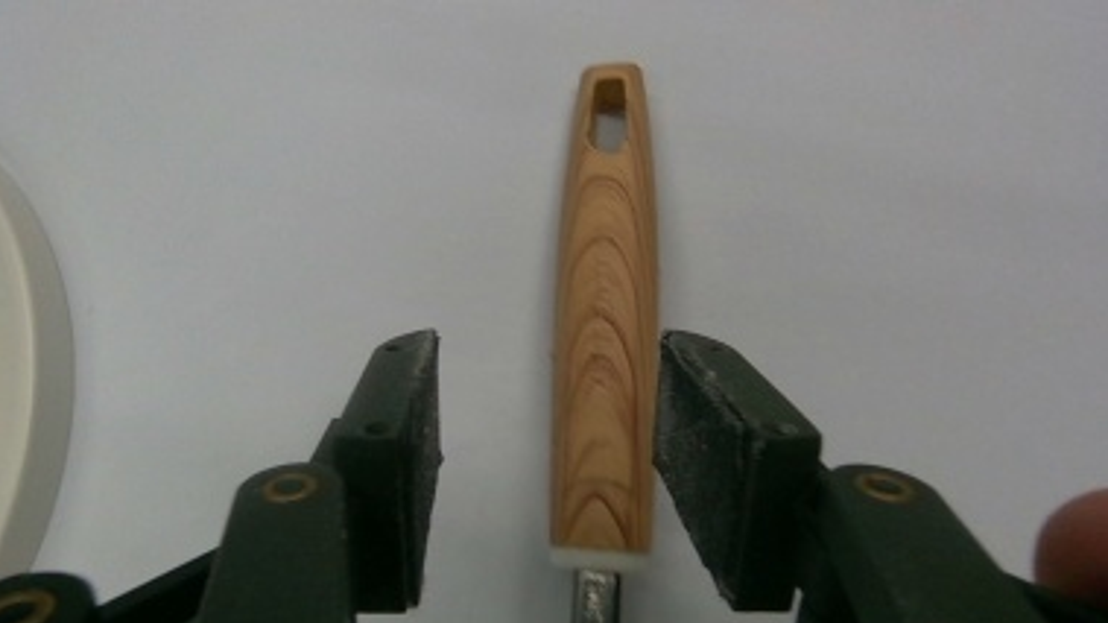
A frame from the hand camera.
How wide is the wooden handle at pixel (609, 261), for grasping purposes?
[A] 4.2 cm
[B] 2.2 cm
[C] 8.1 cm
[B] 2.2 cm
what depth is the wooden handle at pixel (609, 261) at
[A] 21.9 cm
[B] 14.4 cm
[B] 14.4 cm
